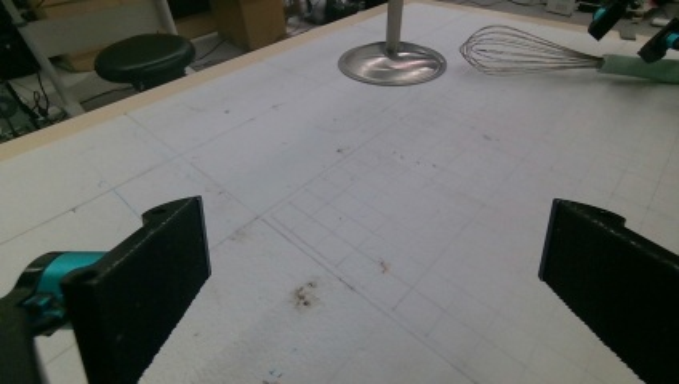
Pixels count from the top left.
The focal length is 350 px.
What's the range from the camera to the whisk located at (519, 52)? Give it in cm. 50.3 centimetres
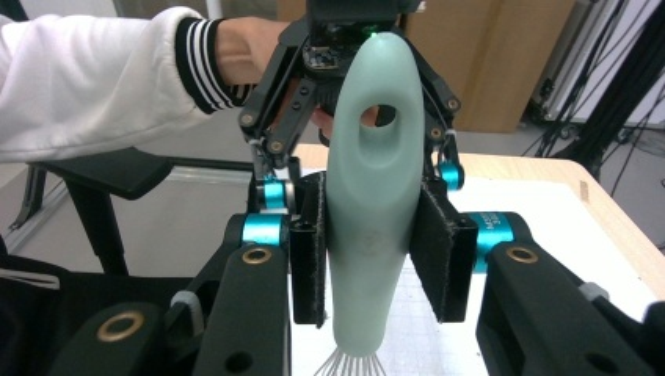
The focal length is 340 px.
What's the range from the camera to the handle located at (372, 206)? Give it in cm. 8.4 centimetres
